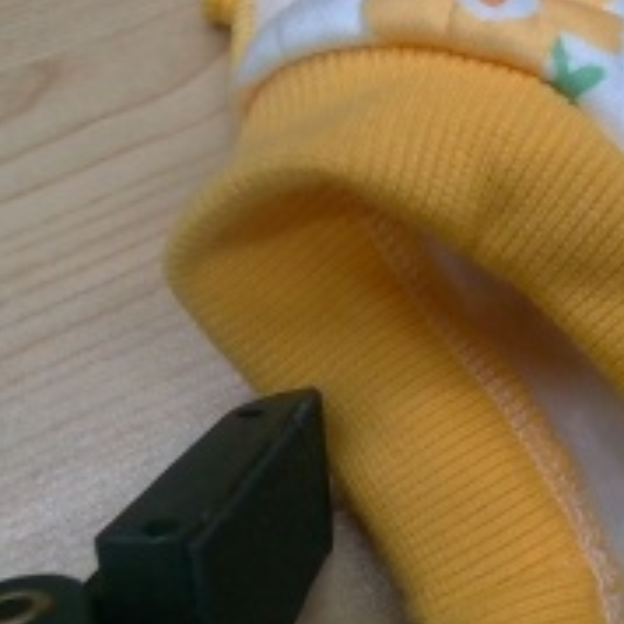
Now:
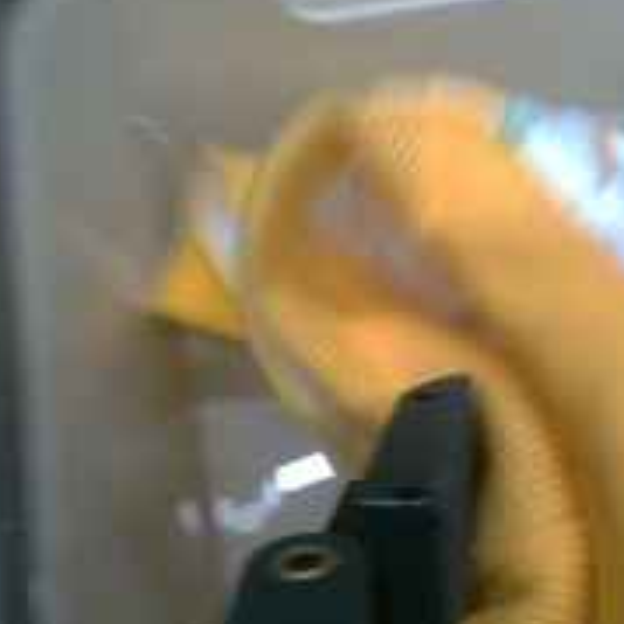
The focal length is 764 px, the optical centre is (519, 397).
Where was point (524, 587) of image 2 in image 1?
moved
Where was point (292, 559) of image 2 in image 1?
on the gripper
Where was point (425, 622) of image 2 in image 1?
on the gripper
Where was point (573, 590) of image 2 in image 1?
moved
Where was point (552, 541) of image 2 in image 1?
moved
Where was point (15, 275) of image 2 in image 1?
out of view
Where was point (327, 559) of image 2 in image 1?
on the gripper
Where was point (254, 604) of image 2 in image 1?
on the gripper
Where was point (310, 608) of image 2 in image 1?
on the gripper
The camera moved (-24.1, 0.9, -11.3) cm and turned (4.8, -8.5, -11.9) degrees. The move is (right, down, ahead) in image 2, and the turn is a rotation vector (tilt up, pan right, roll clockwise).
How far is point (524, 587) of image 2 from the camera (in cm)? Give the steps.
Match in image 1: it moved, so can't triangulate
Depth by eye ≈ 9.2 cm
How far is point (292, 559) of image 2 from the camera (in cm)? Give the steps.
Match in image 1: it moves with the camera, so can't triangulate
Depth by eye ≈ 7.0 cm
